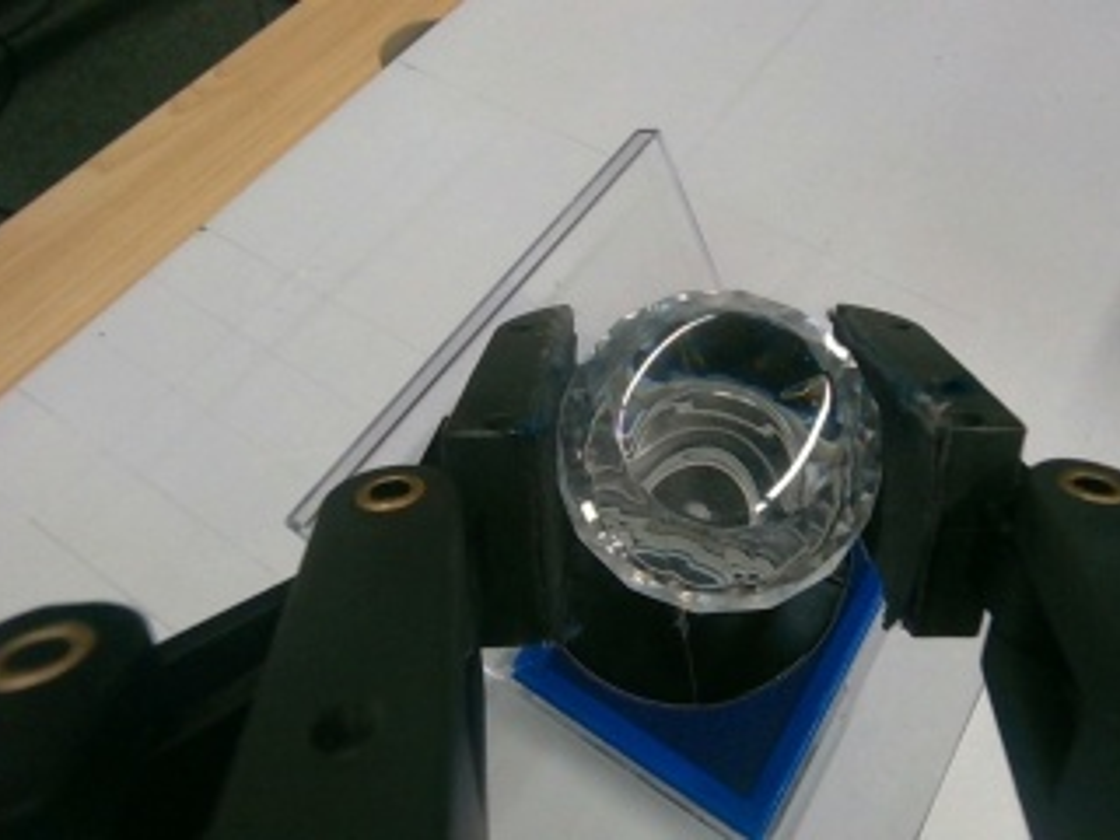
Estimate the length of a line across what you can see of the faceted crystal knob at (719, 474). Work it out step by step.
Actual size ~ 4.0 cm
Endpoints: (719, 295), (719, 610)
Size in pixels = 610 - 295 = 315 px
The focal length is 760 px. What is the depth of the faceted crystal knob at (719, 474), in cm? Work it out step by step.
Distance from the camera = focal length * actual size / size in pixels = 760 * 4.0 / 315 = 9.7 cm
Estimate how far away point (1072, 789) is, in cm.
6.3
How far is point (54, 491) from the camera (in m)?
0.26
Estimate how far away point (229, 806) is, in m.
0.05
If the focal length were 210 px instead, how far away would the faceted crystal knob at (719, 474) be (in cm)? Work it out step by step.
Distance from the camera = focal length * actual size / size in pixels = 210 * 4.0 / 315 = 2.7 cm
